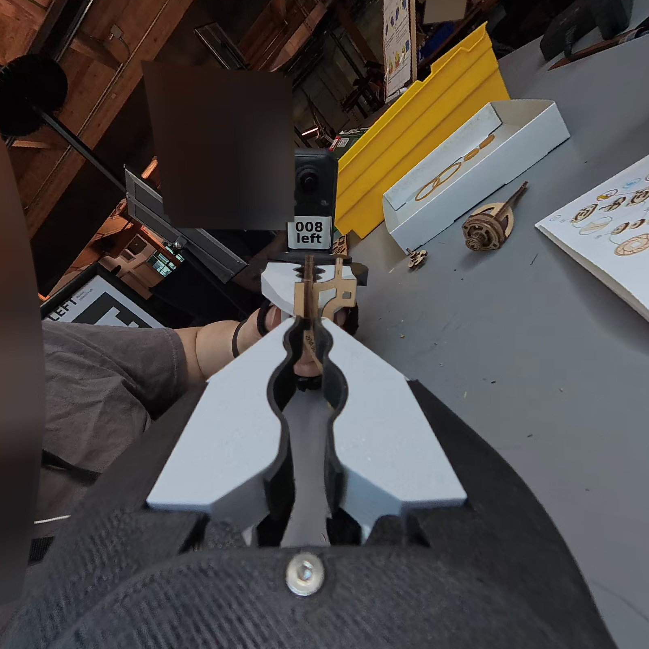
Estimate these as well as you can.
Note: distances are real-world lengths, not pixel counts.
[request] Let me check the distance from point x=613, y=626 to point x=487, y=60.
[reply] 56.9 centimeters
[request] Assess if point x=86, y=39 is at a larger distance from the camera than point x=613, y=626. Yes or no?
[reply] Yes
[request] please estimate depth for point x=648, y=589
[reply] 9.2 centimeters
[request] Please give distance of point x=291, y=622 from point x=522, y=67.
[reply] 79.3 centimeters
[request] In this picture, how far from the camera is point x=522, y=67?
[reply] 59.1 centimeters
[request] Let me know the depth of point x=291, y=622.
[reply] 4.2 centimeters
[request] Distance from camera: which is greater, point x=487, y=60 or point x=344, y=375?
[reply] Point x=487, y=60
